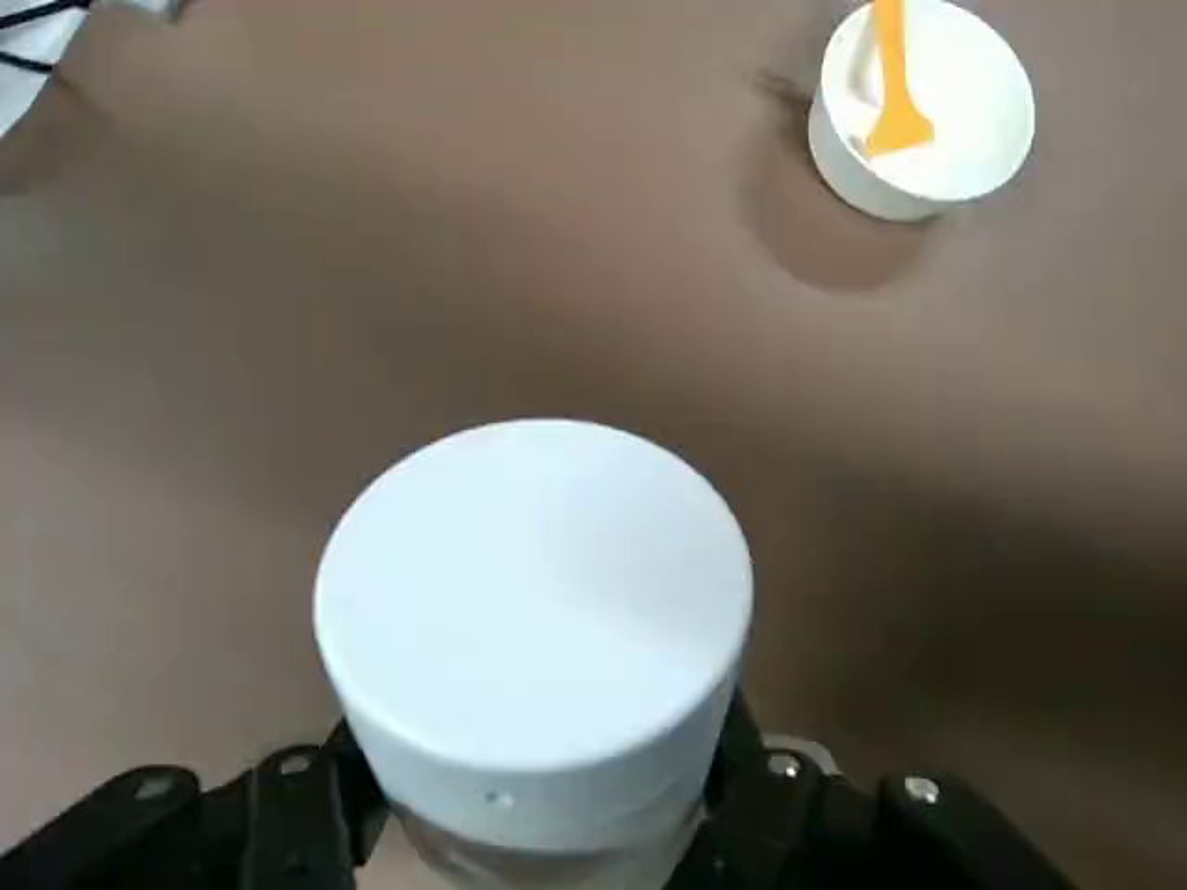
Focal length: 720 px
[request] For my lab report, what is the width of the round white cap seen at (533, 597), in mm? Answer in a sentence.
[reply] I'd estimate 54 millimetres.
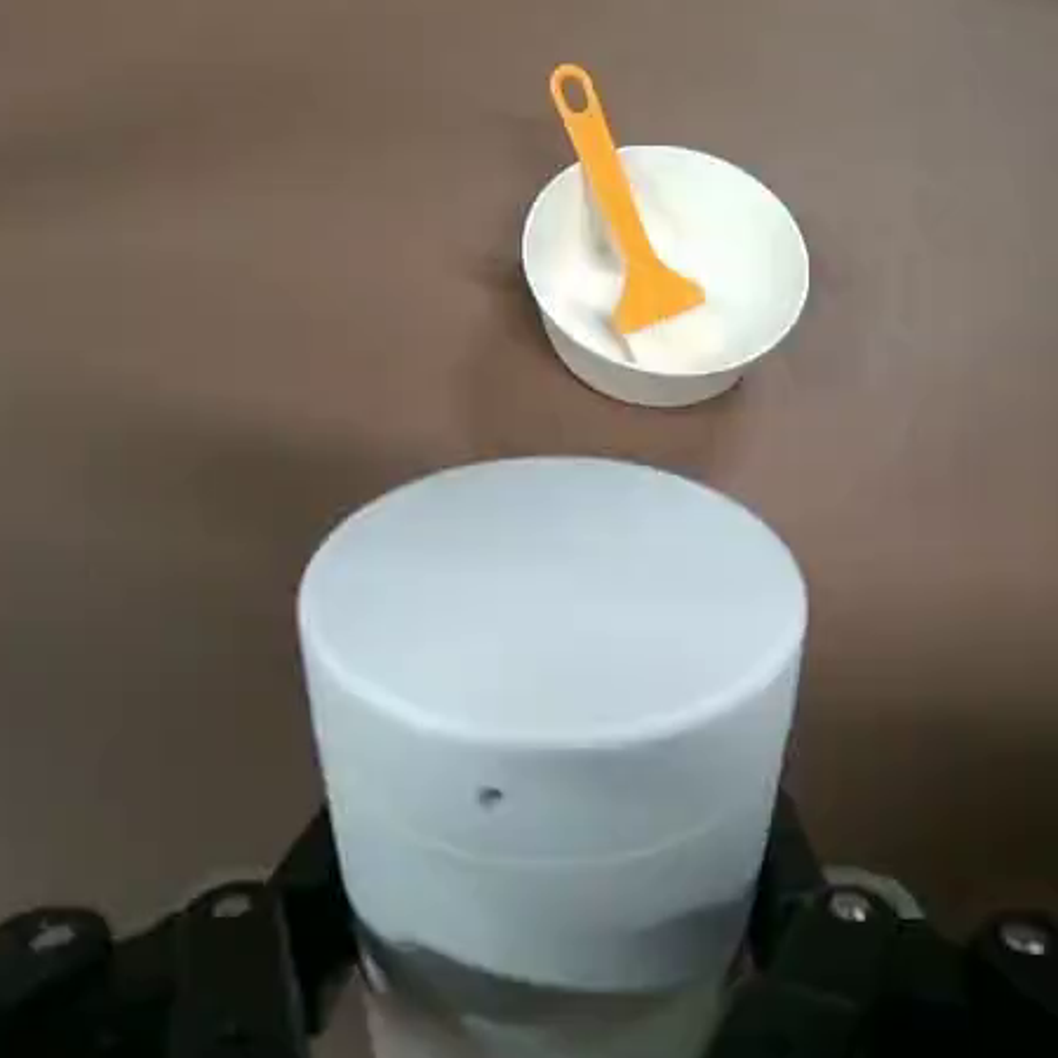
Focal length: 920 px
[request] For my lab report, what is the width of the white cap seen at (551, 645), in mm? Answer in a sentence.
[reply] I'd estimate 51 millimetres.
